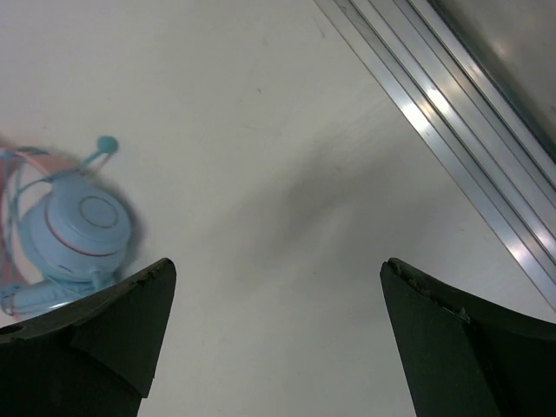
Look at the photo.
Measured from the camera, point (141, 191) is 323 mm away.
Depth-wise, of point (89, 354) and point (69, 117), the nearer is point (89, 354).
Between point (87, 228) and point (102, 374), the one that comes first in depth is point (102, 374).
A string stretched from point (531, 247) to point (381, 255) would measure 106 mm.
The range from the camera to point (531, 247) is 246 mm.
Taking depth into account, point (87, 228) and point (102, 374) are 225 mm apart.
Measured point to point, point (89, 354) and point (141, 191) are 263 mm apart.
